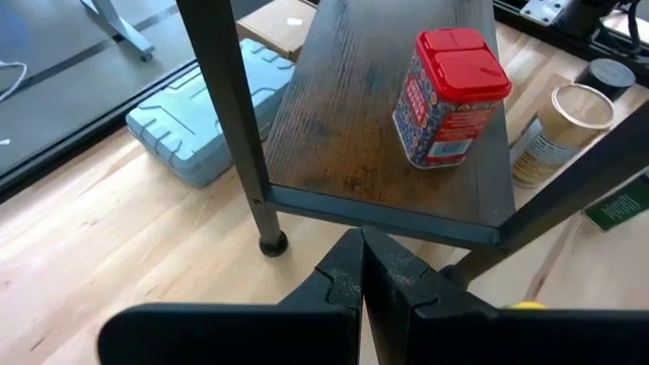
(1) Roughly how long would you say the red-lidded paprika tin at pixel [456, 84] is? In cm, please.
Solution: 10.1 cm
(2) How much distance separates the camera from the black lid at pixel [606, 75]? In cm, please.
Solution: 33.1 cm
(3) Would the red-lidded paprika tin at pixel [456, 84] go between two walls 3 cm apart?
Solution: nope
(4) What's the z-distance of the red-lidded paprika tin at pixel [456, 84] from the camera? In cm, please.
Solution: 20.1 cm
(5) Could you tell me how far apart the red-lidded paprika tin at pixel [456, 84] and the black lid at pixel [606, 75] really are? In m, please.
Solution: 0.249 m
